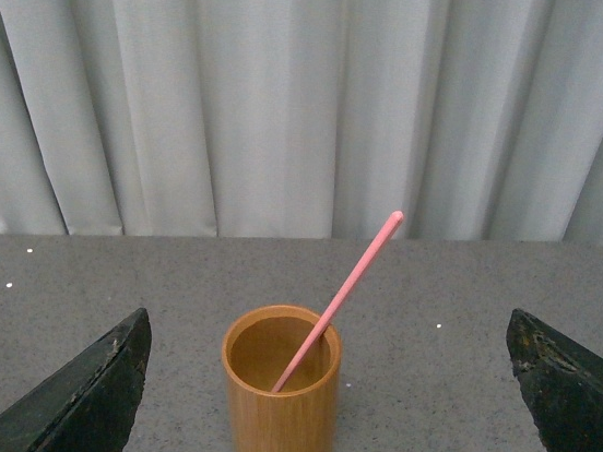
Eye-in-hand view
Camera distance of the spot at x=448, y=167, in centimetres? Reply in plain English.
Around 64.2 centimeters.
From the camera, how far is the spot at x=363, y=155, in centimetres? Reply in plain English.
Approximately 60.7 centimeters.
the depth at the spot at x=286, y=158, in centimetres? Reply in plain English.
Looks like 57.6 centimeters.
